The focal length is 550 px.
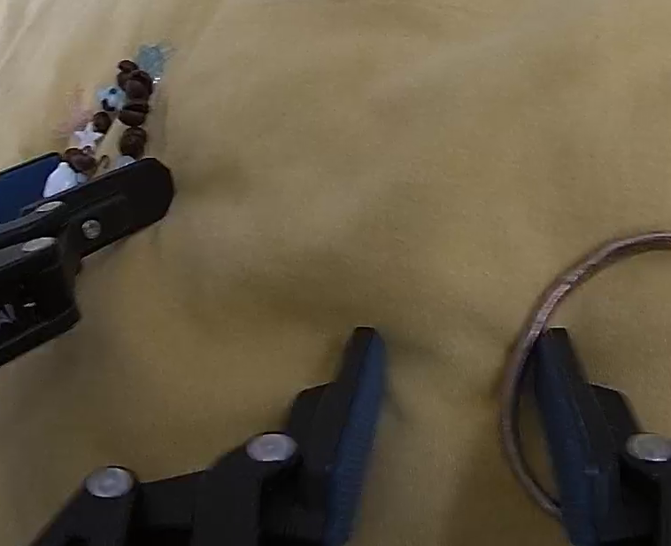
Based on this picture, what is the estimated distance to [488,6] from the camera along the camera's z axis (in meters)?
0.14

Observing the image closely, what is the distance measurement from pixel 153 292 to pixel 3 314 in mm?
41

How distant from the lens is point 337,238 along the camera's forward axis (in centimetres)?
12.8

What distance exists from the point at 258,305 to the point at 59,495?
78 mm

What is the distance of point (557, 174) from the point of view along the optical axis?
0.381 feet

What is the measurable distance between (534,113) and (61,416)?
0.488ft

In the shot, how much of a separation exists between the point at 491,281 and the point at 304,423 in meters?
0.05

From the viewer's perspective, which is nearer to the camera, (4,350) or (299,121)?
(4,350)

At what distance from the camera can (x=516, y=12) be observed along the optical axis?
0.453ft

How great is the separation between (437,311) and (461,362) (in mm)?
12

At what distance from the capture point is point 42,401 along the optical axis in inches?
5.44

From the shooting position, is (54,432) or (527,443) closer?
(527,443)

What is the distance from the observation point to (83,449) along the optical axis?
12.8 centimetres

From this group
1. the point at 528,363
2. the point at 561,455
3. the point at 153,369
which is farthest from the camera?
the point at 153,369

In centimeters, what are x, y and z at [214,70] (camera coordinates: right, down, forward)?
(-4.1, -6.3, 16.5)

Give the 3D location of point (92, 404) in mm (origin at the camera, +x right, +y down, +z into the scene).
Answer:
(-65, 35, 132)

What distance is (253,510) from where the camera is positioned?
71 millimetres

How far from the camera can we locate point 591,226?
10.9 cm

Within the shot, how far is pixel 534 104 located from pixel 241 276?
3.32 inches

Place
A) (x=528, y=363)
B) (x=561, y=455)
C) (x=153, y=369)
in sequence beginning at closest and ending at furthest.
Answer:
(x=561, y=455)
(x=528, y=363)
(x=153, y=369)

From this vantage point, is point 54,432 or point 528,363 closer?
point 528,363

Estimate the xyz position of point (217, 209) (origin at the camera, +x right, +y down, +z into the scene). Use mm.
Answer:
(-32, -16, 142)

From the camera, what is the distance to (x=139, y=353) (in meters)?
0.13
